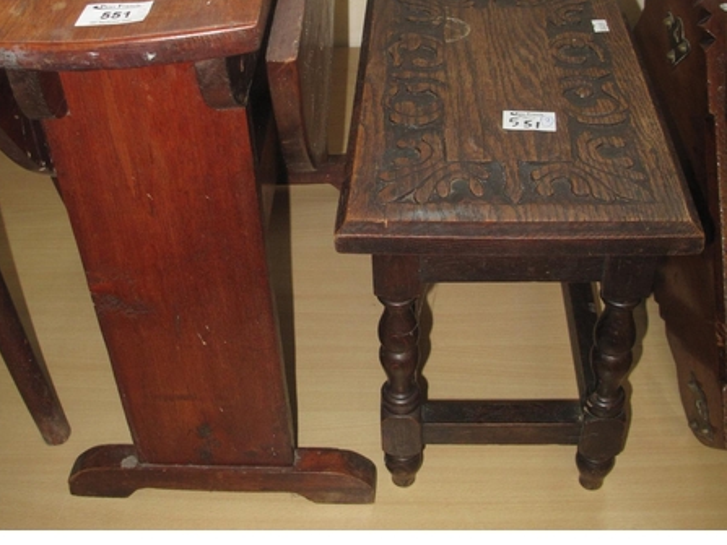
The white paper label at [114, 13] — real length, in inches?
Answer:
Around 2 inches.
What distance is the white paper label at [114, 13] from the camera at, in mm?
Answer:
Around 1065 millimetres.
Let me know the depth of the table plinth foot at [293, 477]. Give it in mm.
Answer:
Around 1333 millimetres.
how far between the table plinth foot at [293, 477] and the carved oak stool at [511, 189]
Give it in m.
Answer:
Around 0.38 metres.
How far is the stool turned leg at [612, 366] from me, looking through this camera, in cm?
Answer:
Around 127 centimetres.
